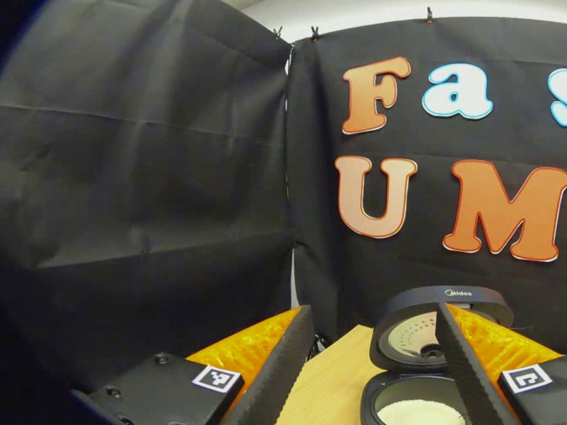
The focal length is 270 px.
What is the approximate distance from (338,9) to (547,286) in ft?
5.449

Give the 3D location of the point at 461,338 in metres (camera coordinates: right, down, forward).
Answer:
(0.077, 0.072, 0.094)

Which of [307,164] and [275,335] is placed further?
[307,164]

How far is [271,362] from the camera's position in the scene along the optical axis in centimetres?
10.3

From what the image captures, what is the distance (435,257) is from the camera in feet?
2.451

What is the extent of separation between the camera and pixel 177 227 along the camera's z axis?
0.815m

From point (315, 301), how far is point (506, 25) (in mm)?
1555

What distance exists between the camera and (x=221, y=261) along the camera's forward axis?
3.010ft

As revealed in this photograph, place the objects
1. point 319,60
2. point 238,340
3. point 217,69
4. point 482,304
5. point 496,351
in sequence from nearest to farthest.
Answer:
point 496,351 → point 238,340 → point 482,304 → point 217,69 → point 319,60

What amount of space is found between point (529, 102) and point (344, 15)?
1018 mm

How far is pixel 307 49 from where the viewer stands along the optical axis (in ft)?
3.683

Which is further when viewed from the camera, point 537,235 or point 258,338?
point 537,235

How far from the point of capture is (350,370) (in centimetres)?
65.1

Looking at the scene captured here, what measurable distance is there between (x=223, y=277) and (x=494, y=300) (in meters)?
0.841

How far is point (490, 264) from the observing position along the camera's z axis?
1.990ft

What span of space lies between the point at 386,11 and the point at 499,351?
138.9 centimetres

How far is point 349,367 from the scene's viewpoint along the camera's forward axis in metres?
0.668

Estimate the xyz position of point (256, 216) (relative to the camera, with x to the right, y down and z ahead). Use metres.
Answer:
(-0.109, 0.018, 1.069)

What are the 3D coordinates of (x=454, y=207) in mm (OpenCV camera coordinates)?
(510, -13, 691)

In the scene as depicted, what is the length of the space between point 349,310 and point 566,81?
4.422ft

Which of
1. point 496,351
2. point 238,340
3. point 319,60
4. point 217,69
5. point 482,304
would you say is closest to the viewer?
point 496,351

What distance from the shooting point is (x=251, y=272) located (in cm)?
102.6
